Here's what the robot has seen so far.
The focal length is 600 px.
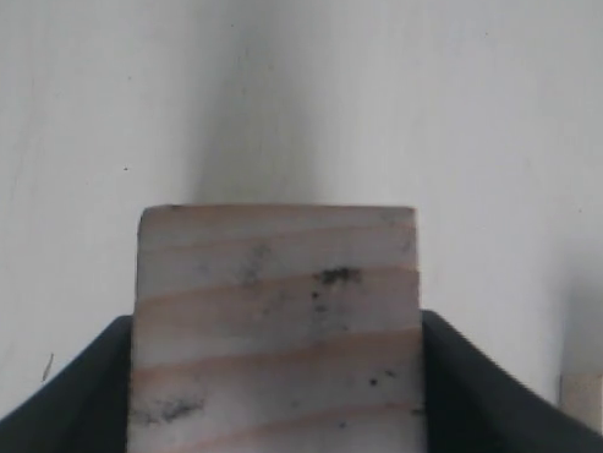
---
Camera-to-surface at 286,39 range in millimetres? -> 366 mm.
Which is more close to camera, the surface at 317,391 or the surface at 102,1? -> The surface at 317,391.
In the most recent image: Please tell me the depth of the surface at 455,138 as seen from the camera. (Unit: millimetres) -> 364 mm.
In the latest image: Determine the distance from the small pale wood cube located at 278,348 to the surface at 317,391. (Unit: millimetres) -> 14 mm.
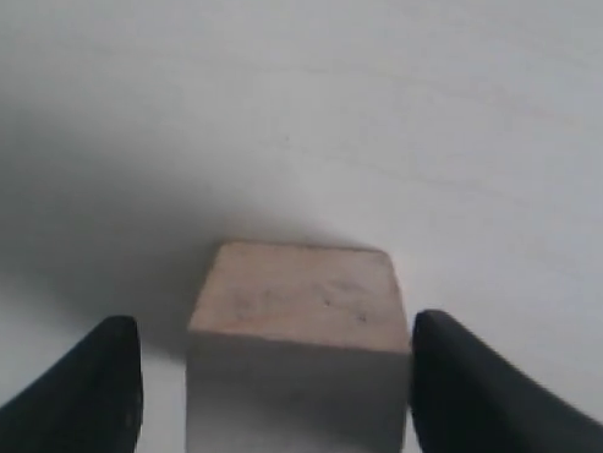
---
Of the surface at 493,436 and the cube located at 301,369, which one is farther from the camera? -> The cube located at 301,369.
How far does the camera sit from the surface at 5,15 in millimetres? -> 128 mm.
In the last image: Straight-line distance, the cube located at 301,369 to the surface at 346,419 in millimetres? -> 12 mm.
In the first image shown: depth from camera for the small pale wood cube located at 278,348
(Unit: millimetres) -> 100 mm.
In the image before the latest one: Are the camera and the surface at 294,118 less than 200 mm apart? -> No.
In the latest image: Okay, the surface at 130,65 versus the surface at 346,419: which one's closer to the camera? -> The surface at 346,419.
